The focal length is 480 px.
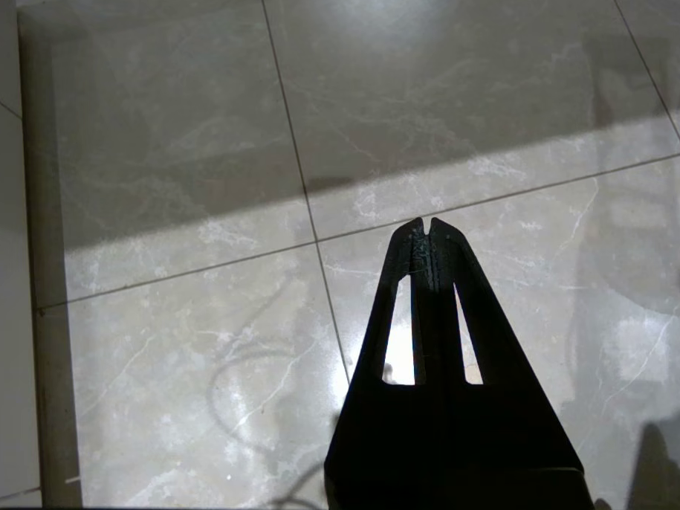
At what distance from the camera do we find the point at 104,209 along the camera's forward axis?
2.558 ft

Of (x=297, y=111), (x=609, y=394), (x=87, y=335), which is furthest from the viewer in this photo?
(x=297, y=111)

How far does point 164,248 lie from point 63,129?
0.279m

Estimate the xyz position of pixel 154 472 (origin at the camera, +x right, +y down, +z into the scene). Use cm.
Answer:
(-24.3, 28.7, 65.9)

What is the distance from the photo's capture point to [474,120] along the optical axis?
777 millimetres

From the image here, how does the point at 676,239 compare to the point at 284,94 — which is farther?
the point at 284,94

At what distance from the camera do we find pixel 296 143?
790 millimetres

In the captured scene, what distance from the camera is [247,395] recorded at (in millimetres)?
677

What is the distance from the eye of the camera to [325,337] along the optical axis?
692 mm

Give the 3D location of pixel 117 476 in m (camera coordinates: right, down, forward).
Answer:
(-0.291, 0.292, 0.661)

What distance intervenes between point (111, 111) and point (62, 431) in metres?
0.497

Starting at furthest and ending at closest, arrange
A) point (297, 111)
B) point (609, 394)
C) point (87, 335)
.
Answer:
point (297, 111), point (87, 335), point (609, 394)

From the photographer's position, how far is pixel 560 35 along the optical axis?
0.816 metres

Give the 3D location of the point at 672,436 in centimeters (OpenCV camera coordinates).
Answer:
(44.6, 24.4, 60.9)

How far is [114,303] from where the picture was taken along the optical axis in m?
0.733

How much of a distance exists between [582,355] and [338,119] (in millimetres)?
519

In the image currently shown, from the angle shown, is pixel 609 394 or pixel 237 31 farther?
pixel 237 31

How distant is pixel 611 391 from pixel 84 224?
0.807m

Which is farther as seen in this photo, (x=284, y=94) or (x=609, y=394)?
(x=284, y=94)

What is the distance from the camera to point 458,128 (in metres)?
0.776

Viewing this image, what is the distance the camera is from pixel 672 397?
623mm

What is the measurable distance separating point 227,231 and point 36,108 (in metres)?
0.397

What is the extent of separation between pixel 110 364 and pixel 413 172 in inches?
20.53
